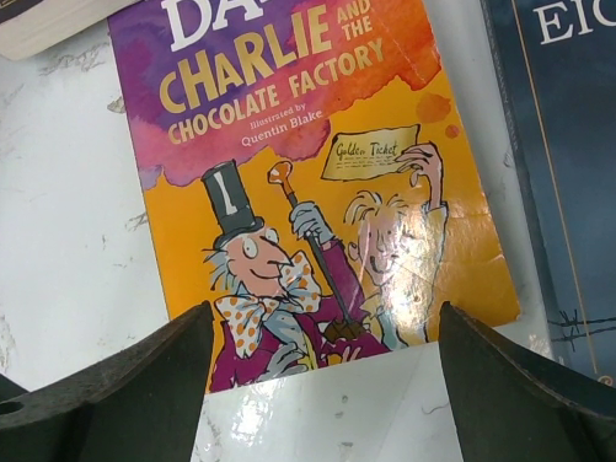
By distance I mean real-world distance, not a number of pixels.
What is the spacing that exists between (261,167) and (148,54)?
0.244 ft

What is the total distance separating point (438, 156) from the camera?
16.4 cm

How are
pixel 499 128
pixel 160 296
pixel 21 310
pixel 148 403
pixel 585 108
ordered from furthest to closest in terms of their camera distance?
pixel 21 310 > pixel 160 296 > pixel 499 128 > pixel 585 108 > pixel 148 403

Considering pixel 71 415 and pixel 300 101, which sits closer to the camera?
pixel 71 415

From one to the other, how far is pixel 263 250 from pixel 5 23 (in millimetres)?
148

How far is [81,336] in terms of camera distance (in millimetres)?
223

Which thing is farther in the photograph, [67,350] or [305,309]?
[67,350]

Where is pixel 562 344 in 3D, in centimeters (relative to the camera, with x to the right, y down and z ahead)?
(8.3, 3.7, 15.1)

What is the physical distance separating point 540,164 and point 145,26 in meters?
0.169

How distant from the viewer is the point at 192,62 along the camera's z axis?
7.97 inches

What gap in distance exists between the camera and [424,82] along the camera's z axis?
0.168 metres

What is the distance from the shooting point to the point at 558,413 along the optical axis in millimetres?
69

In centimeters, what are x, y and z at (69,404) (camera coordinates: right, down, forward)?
(-3.8, 2.8, 7.7)

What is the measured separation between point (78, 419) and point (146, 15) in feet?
0.616

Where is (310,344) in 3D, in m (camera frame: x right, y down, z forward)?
(0.001, 0.041, 0.173)

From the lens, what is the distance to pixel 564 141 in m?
0.156

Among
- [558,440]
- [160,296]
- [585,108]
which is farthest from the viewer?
[160,296]

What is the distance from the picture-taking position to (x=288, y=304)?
0.178 metres

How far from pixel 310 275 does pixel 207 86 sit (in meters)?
0.089

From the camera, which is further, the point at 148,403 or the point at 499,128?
the point at 499,128

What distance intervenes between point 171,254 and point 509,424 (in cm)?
14.6

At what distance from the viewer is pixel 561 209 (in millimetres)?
154

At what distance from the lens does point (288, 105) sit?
7.35 inches
